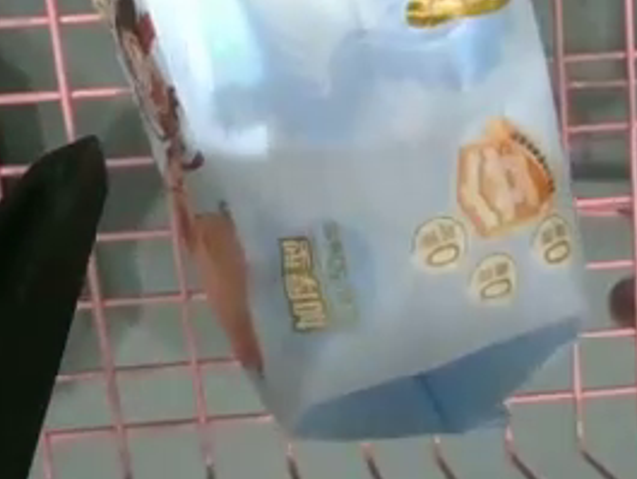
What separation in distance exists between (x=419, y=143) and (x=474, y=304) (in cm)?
3.3

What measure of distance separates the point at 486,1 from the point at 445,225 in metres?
0.042

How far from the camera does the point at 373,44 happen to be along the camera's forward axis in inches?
5.60

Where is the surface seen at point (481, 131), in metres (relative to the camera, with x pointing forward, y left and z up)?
(0.147, -0.031, 0.020)

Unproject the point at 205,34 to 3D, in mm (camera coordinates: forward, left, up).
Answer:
(146, 21, 38)

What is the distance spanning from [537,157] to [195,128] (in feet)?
0.214

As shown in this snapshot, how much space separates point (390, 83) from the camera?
14.3 centimetres

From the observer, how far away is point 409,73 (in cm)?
14.3

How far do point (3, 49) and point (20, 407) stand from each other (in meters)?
0.839

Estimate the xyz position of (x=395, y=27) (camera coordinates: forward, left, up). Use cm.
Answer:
(14.2, -1.4, 3.8)

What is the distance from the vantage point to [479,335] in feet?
0.508

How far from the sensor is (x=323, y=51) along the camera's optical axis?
0.469 feet

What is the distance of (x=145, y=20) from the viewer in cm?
14.8

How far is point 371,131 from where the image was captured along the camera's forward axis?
0.144m

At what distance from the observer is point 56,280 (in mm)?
111

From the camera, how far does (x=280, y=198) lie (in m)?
0.147
